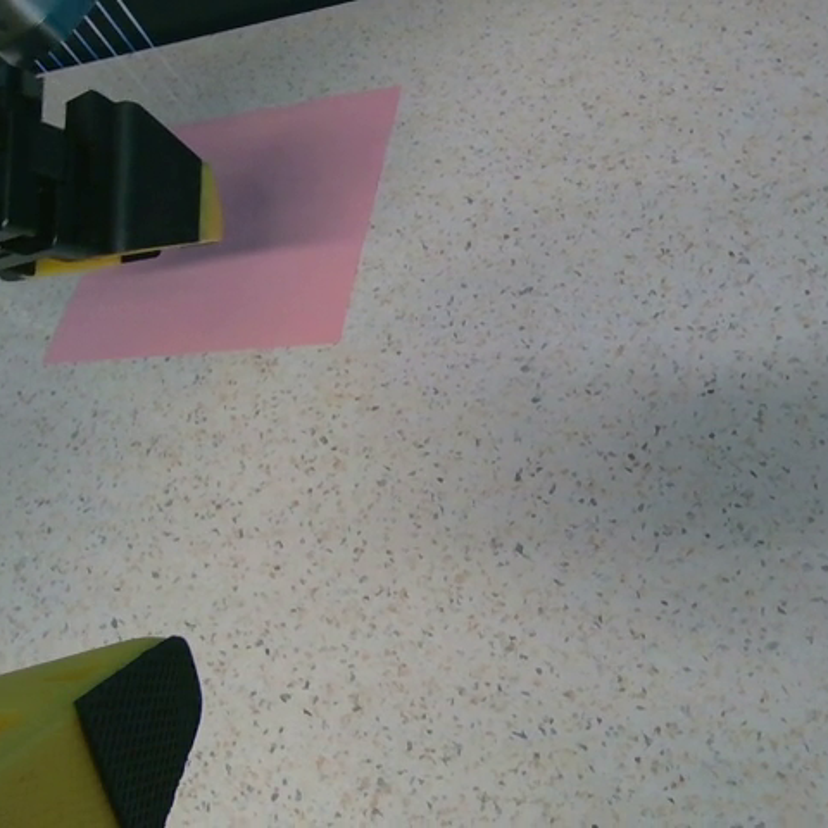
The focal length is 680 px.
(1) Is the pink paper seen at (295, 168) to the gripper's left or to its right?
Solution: left
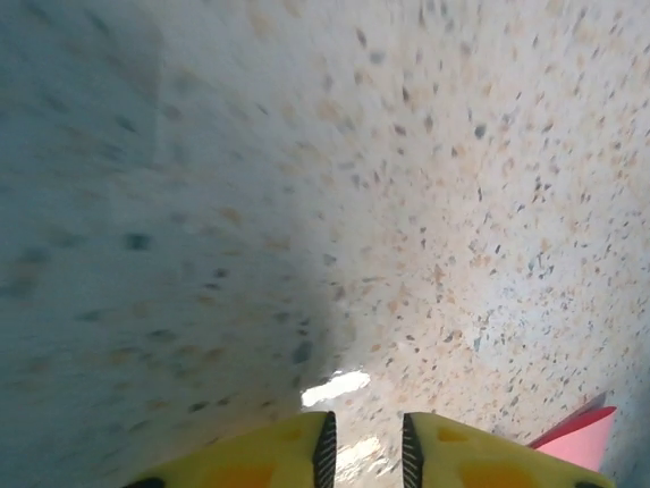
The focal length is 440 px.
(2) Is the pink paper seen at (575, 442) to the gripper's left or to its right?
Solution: right
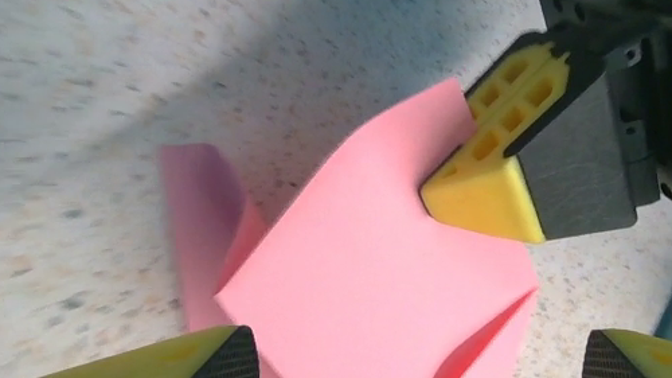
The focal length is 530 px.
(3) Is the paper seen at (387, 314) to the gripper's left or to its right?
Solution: left
